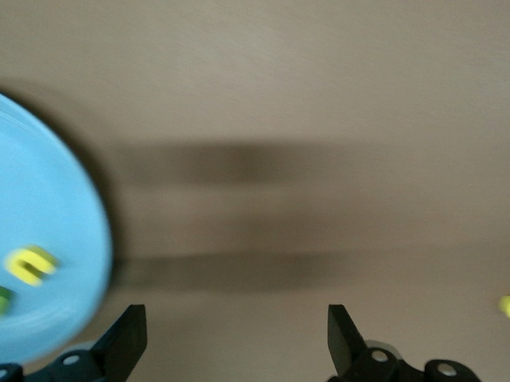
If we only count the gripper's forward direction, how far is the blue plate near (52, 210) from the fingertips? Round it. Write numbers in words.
Five centimetres.
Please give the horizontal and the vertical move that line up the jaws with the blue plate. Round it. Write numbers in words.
Thirteen centimetres to the left, five centimetres up.
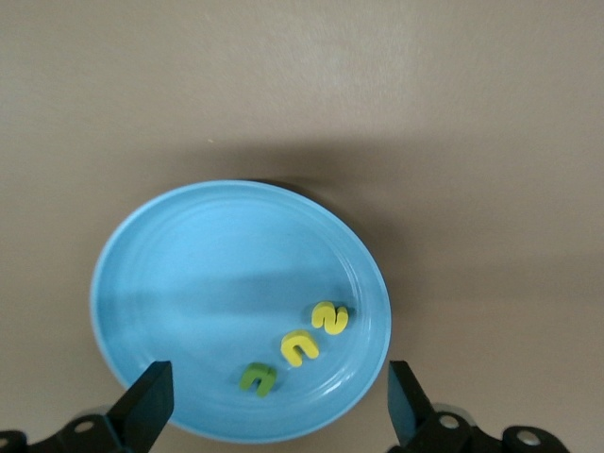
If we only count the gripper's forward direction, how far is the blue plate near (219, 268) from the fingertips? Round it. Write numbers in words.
Nine centimetres.
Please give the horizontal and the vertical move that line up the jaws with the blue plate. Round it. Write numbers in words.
Five centimetres to the left, three centimetres up.
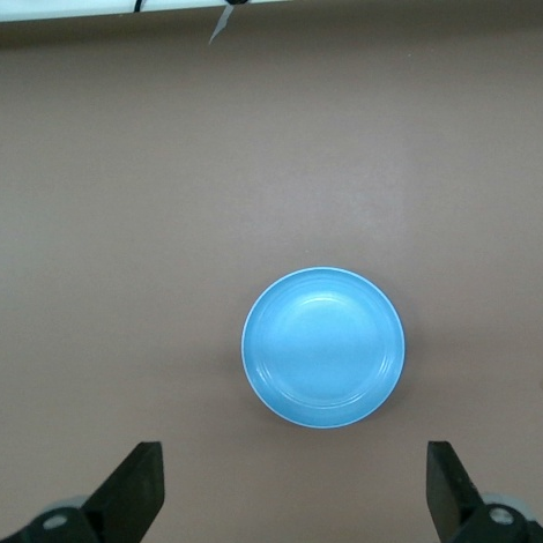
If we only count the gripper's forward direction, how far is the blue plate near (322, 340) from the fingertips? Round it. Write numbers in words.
Forty centimetres.
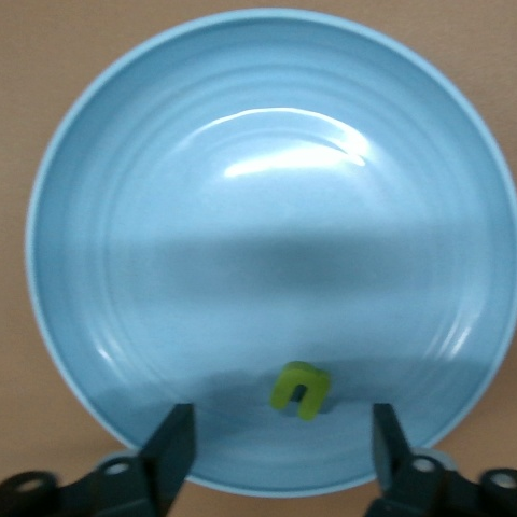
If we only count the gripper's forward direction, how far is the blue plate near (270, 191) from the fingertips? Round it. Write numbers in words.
Two centimetres.
